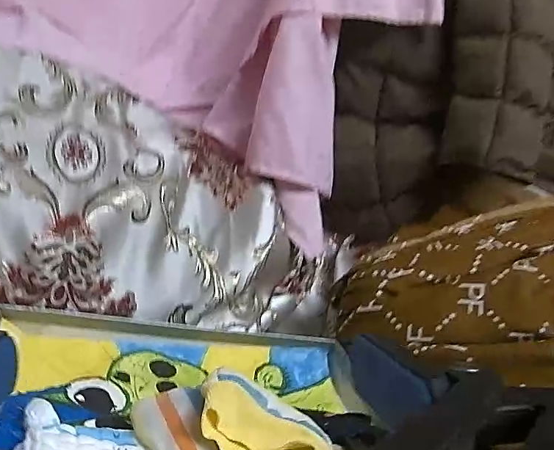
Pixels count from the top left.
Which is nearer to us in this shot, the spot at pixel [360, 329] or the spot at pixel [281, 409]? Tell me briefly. The spot at pixel [281, 409] is nearer the lens.
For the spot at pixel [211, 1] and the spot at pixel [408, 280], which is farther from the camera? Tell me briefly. The spot at pixel [211, 1] is more distant.
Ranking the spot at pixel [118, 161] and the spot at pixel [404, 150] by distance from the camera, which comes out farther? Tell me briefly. The spot at pixel [404, 150] is further.
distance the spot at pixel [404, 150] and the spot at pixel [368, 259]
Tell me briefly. approx 208 millimeters
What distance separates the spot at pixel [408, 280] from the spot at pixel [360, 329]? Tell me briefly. 70 millimeters
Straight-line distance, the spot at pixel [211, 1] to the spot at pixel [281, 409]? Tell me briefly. Somewhere around 715 millimeters.
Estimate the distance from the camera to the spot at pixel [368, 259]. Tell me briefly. Maybe 603 millimeters.
